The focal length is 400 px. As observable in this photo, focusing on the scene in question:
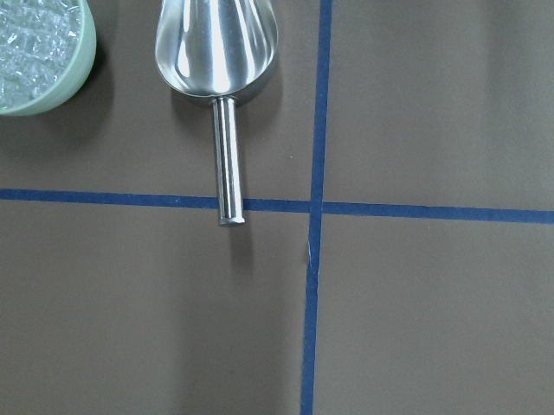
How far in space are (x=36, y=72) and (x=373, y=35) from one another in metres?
0.280

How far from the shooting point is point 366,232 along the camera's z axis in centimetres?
32.8

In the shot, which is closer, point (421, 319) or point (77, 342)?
point (421, 319)

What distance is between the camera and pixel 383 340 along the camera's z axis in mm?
321

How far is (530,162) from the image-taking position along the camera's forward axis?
0.320 m

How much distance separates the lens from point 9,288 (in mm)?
354

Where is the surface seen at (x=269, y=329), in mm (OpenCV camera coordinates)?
(-7, 102, 330)

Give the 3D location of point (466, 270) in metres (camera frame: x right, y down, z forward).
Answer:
(0.150, 0.051, 0.319)

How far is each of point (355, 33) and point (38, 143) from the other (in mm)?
296

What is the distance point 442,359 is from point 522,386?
2.47 inches

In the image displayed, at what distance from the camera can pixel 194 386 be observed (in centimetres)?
33.3

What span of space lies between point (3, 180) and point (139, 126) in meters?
0.135

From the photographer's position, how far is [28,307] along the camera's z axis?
35.1cm

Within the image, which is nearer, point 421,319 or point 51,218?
point 421,319

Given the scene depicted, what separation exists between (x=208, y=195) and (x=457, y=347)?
23.6 centimetres

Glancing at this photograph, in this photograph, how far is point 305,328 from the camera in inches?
12.89

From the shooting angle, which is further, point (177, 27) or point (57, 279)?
point (57, 279)

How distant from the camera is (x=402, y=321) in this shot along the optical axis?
321 mm

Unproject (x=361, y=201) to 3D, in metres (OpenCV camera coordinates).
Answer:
(0.069, -0.004, 0.330)

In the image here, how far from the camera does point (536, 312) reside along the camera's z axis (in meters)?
0.312

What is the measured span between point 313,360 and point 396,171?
0.168m
